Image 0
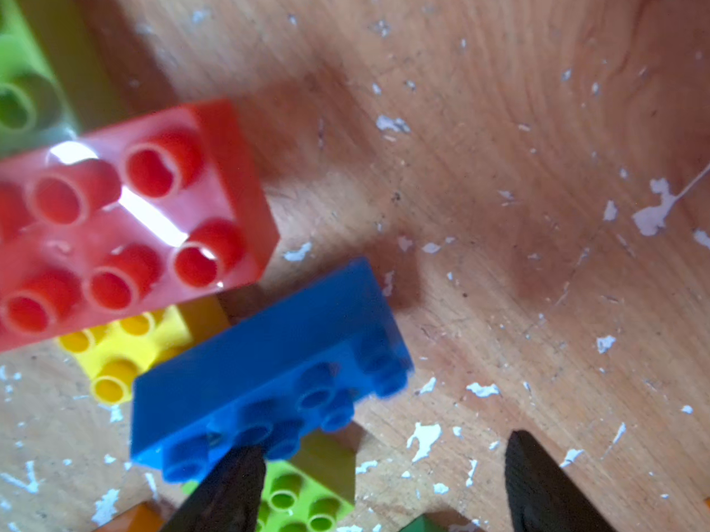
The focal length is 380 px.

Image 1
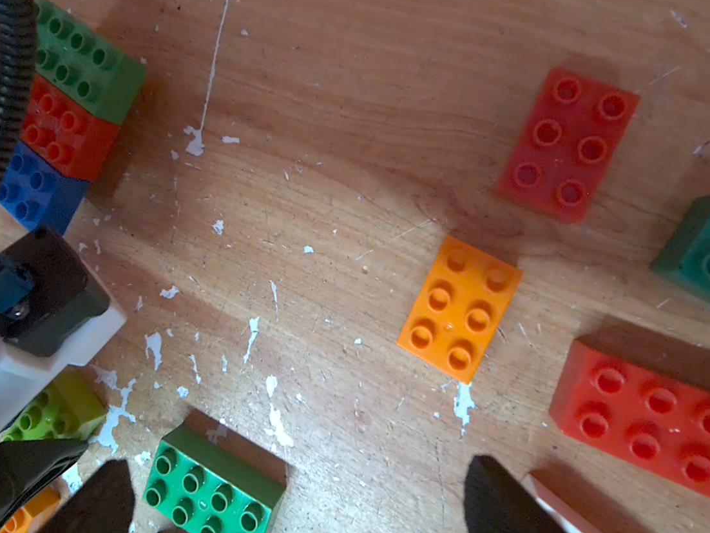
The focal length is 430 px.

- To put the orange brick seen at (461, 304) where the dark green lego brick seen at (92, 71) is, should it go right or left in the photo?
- Left.
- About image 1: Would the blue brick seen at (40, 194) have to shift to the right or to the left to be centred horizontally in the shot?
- Right.
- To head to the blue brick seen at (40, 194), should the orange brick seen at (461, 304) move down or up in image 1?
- Up.
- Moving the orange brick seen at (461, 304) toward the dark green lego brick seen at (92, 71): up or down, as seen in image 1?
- Up.
